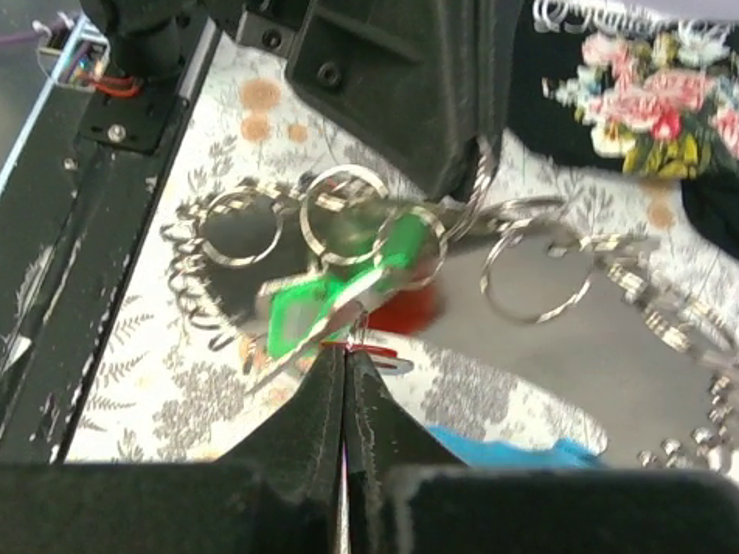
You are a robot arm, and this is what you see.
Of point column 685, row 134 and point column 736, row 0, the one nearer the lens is point column 685, row 134.
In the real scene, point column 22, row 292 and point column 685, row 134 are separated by 604 millimetres, point to point.
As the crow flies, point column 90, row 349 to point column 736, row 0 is 827 millimetres.
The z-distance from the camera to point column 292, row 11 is 181 millimetres.
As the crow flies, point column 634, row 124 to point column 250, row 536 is 633 millimetres.
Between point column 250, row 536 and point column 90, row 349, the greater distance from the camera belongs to point column 90, row 349.
